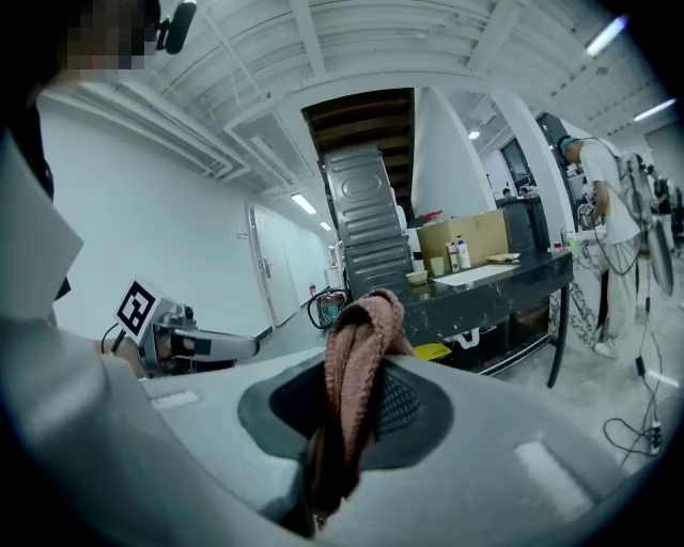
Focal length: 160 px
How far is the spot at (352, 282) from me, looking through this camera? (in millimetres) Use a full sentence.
Along the camera's viewing axis, the spot at (352, 282) is 1281 mm out.
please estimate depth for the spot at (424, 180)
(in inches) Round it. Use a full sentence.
From the viewpoint of this photo, the spot at (424, 180) is 80 in away.
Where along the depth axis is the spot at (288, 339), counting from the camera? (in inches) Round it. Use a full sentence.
From the lens, the spot at (288, 339) is about 78 in away.
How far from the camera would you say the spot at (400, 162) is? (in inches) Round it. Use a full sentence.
Seen from the camera, the spot at (400, 162) lies at a depth of 80 in.
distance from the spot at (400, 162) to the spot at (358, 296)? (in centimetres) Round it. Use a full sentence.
In the real scene, the spot at (400, 162) and the spot at (358, 296) are separated by 202 cm, point to point.
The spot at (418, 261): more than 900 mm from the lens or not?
yes
